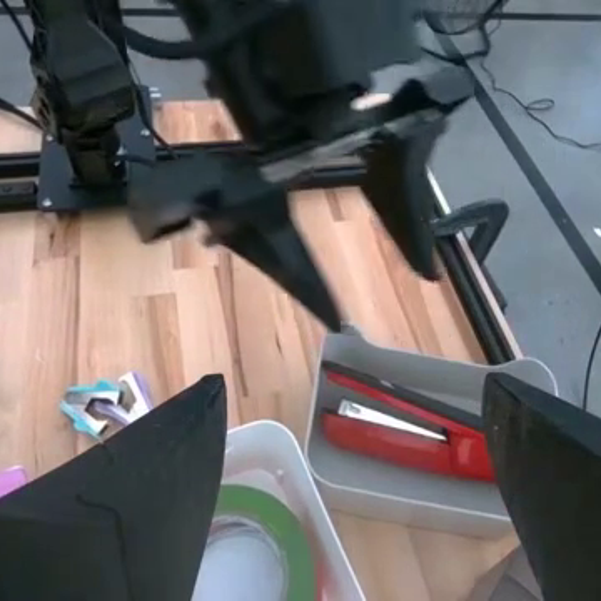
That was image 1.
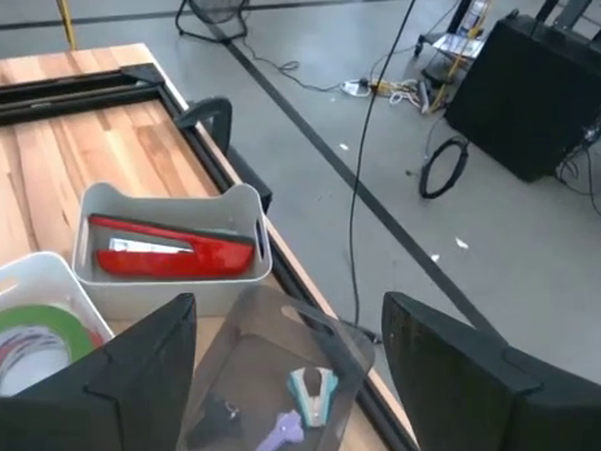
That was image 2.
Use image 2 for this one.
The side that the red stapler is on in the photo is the left.
